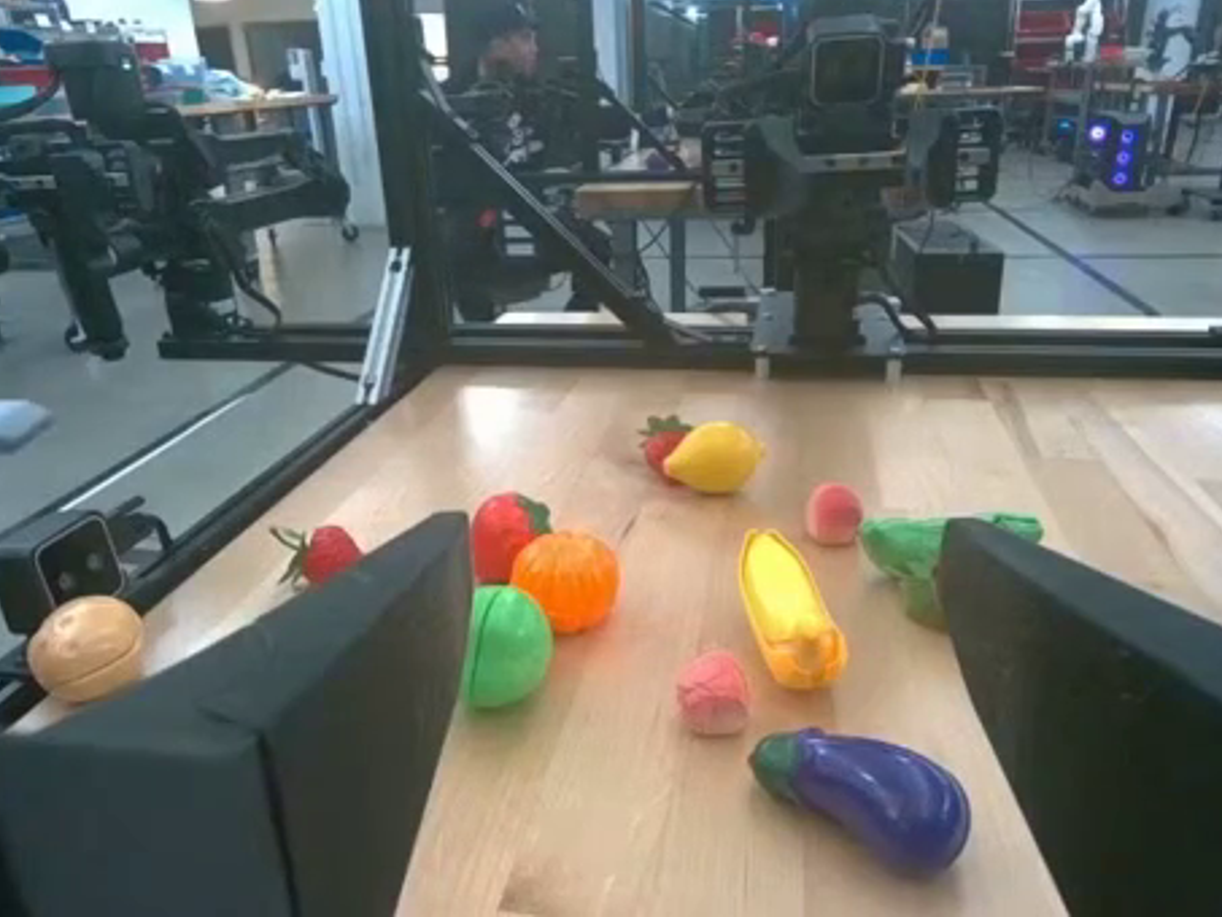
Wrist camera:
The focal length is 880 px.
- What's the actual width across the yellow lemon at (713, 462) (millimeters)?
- The yellow lemon at (713, 462): about 46 millimeters.
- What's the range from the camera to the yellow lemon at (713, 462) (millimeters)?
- 530 millimeters, roughly.
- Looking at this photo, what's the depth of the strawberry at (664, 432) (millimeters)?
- It's 563 millimeters away.
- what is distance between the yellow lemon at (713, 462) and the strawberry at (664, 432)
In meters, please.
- It comes to 0.047 meters.
